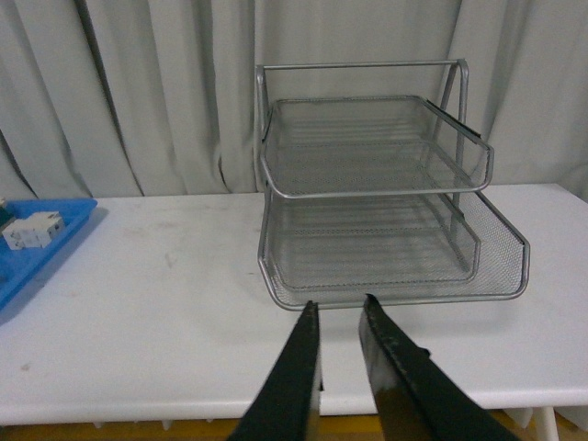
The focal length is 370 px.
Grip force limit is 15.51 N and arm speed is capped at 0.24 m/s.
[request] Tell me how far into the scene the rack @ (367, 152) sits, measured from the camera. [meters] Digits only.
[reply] 0.706
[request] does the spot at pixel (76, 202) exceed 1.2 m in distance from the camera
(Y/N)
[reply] N
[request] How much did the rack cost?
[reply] I can't tell the rack's price from the photo.
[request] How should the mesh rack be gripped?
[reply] Grip it gently by its solid metal rim or frame, so the mesh doesn't bend.
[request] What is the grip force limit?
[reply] The grip force limit is 15.51 N.
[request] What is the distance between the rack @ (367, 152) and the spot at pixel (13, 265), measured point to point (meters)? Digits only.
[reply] 0.635
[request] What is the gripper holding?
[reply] Nothing visible
